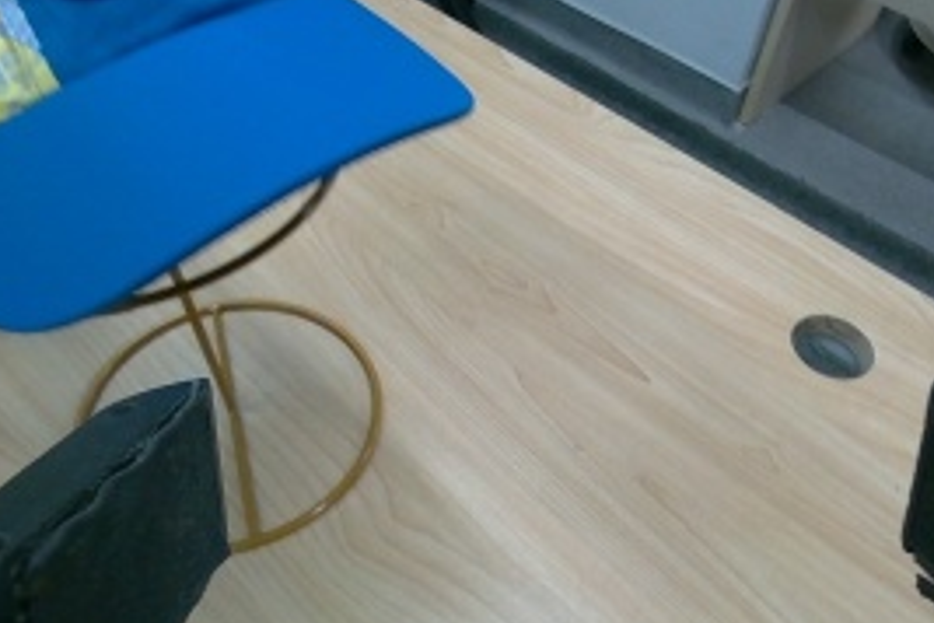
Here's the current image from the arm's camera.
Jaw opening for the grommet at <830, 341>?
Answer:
47 mm
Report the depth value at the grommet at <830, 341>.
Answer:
460 mm
